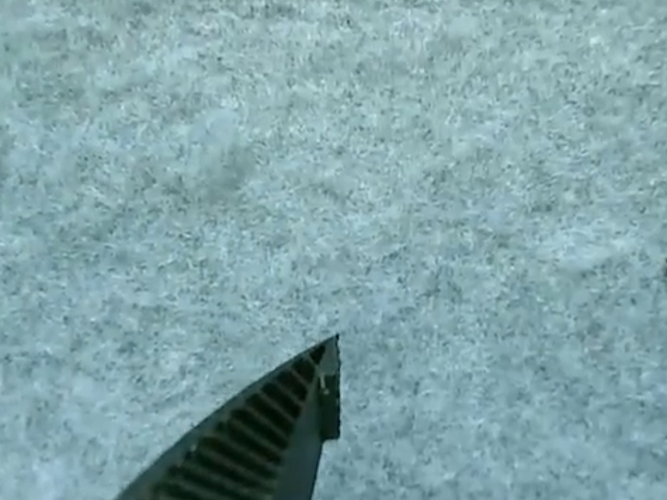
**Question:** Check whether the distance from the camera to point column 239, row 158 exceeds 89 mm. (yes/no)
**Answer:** yes

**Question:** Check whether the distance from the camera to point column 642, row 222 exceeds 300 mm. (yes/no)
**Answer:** no

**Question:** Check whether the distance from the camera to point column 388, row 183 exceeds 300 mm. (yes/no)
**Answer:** no

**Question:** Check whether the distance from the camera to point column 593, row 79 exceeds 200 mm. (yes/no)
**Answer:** no

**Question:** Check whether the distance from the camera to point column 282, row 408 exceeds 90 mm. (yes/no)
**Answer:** yes

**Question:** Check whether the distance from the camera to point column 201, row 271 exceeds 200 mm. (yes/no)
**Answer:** no

